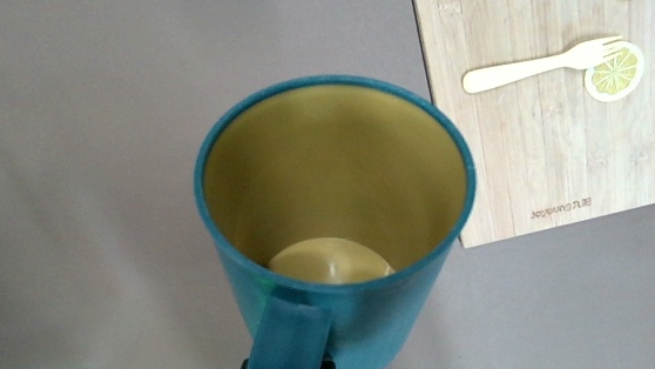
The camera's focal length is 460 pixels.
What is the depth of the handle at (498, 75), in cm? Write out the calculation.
Physical size ≈ 10.3 cm
Endpoints: (462, 83), (563, 63)
Size in the image = sqrt((563 - 462)^2 + (83 - 63)^2) = 103 px
Distance = focal length * physical size / size in the image = 460 * 10.3 / 103 = 46.0 cm
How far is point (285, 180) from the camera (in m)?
0.183
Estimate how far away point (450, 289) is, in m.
0.610
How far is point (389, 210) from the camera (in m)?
0.192
